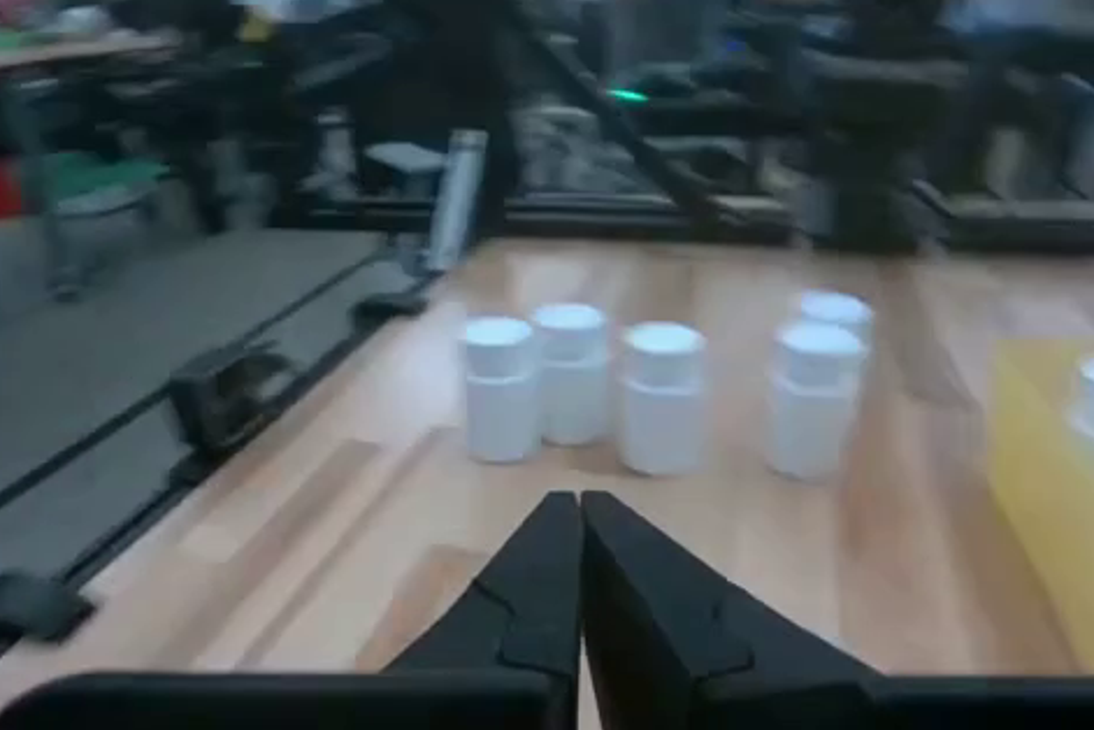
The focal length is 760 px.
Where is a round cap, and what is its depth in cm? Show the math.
Location: (495, 335)
Edges: (465, 347), (533, 347)
Size in pixels = 533 - 465 = 68 px
Physical size ≈ 3.4 cm
Depth = focal length × physical size / size in pixels = 760 × 3.4 / 68 = 38.0 cm
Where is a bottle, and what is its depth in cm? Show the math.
Location: (567, 324)
Edges: (570, 305), (579, 444)
Size in pixels = √((579 - 570)² + (444 - 305)²) = 139 px
Physical size ≈ 7.6 cm
Depth = focal length × physical size / size in pixels = 760 × 7.6 / 139 = 41.6 cm
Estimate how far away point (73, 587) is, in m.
0.335
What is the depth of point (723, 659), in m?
0.061
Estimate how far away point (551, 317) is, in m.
0.402
